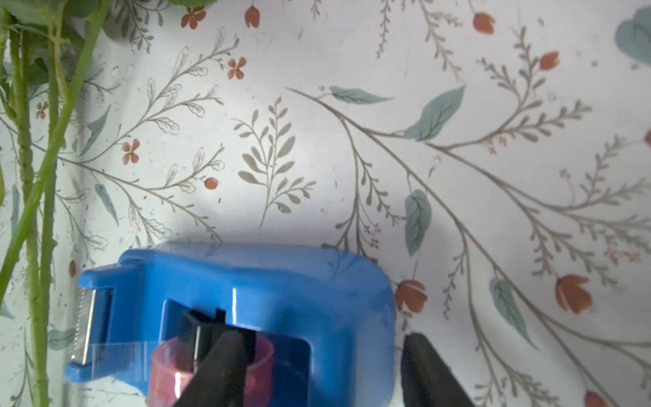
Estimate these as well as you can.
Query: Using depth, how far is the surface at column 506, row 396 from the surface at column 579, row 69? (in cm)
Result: ~11.0 cm
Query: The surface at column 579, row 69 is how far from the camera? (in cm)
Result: ~12.6 cm
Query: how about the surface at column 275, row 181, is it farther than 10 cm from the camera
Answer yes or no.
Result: Yes
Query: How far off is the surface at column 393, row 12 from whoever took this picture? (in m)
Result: ~0.151 m
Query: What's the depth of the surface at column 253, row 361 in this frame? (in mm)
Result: ~116 mm
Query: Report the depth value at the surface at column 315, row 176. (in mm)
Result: ~160 mm
